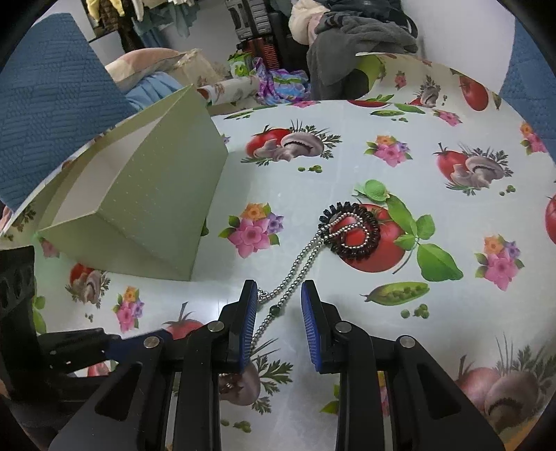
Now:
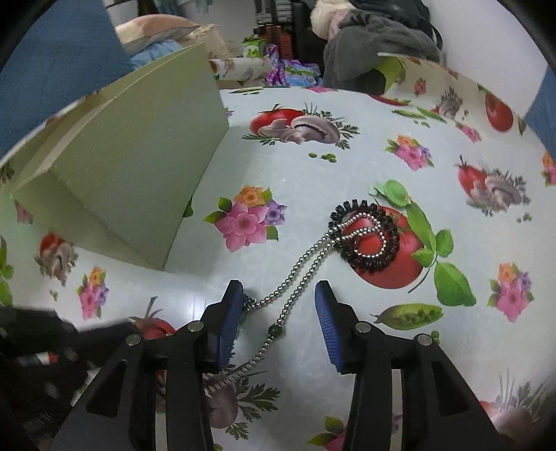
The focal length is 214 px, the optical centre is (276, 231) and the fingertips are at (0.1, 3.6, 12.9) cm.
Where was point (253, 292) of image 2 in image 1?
[264, 286]
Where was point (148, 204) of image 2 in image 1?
[173, 229]
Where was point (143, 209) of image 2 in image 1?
[169, 233]
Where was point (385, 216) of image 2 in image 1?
[367, 212]
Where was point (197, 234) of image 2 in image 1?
[214, 248]
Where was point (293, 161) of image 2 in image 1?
[286, 176]
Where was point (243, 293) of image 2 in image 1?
[257, 288]
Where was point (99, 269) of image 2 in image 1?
[133, 287]
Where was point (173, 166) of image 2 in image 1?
[188, 196]
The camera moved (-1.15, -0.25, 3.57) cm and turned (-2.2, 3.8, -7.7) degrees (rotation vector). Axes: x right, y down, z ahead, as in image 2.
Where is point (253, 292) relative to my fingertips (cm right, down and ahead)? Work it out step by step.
In image 1: (264, 286)
Lens distortion: small
Without the rotation = (264, 286) rotated by (2.2, -3.8, 7.7) degrees = (243, 275)
Shift in y = 275 - 292 = -17 px
Pixels from centre = 275 - 231 = 44 px
Depth = (focal length × move down - pixels from centre × move ahead) / shift = (214 × (-0.25) - 44 × 3.57) / (-17) = (-53.5 - 157.08) / (-17) = -210.58 / (-17) = 12.4 cm
Right of the camera = (x - centre x) × depth / focal length = (253 - 276) × 12.4 / 214 = -1.3 cm
Down from the camera = (y - centre y) × depth / focal length = (292 - 231) × 12.4 / 214 = 3.5 cm
Offset = (right, down, depth) - fingertips = (-1.3, 3.5, 12.4) - (0.1, 3.6, 12.9) = (-1.4, -0.1, -0.5) cm
Between the fingers? yes
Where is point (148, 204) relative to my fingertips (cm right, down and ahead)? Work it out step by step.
In image 1: (173, 229)
Lens distortion: too large to triangulate
Depth by eye ≈ 11.9 cm
Right of the camera ≈ -8.2 cm
Down from the camera ≈ -1.8 cm
Offset = (right, down, depth) - fingertips = (-8.2, -1.8, 11.9) - (0.1, 3.6, 12.9) = (-8.3, -5.4, -1.0) cm
Between the fingers? no
